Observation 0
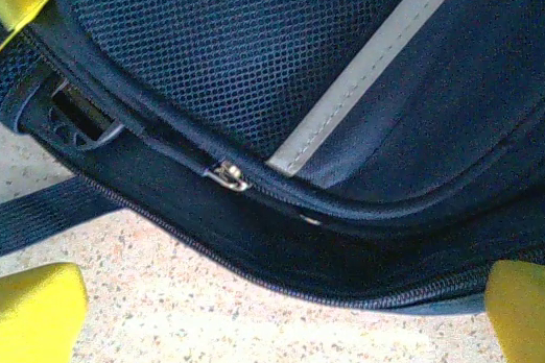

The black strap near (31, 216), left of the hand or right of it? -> Looks like left.
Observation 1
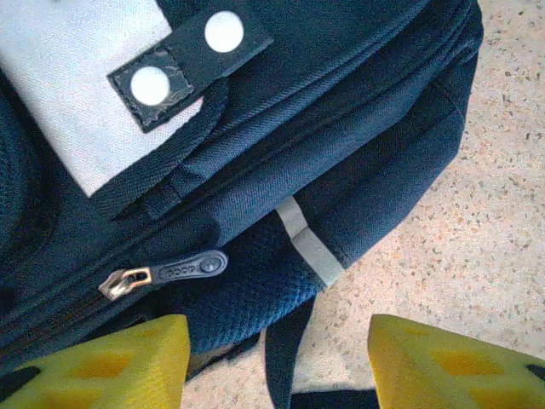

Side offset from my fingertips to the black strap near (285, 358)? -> I'd say 0.5cm right.
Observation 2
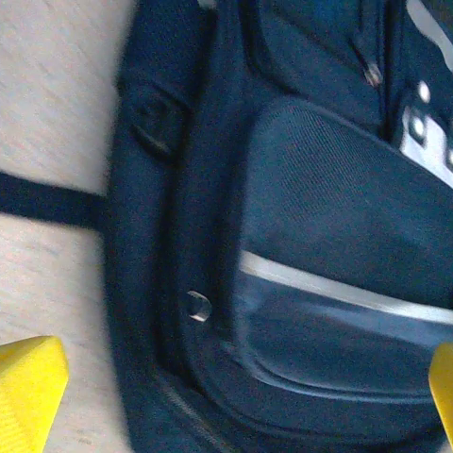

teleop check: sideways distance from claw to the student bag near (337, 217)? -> It's 5.4cm right.
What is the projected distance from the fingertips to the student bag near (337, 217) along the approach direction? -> I'd say 13.4cm.
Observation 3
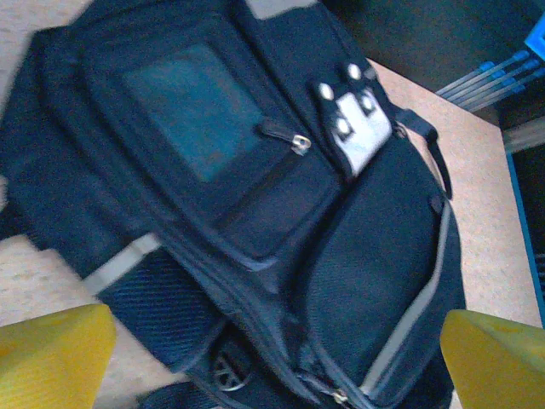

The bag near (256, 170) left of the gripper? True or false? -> true
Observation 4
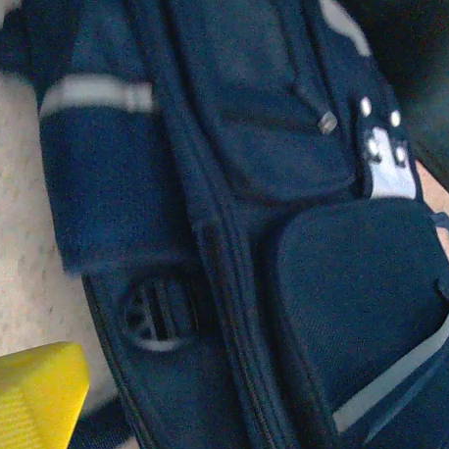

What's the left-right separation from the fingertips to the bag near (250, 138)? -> That's 1.5cm left.
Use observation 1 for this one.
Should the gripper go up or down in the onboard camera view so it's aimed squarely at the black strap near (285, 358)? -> Go down to aim at the black strap near (285, 358).
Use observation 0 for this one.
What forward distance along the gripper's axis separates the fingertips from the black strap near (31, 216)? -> 10.8cm or so.
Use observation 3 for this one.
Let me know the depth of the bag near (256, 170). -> 22.7cm, roughly.
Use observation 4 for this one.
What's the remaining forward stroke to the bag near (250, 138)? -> About 14.5cm, forward only.
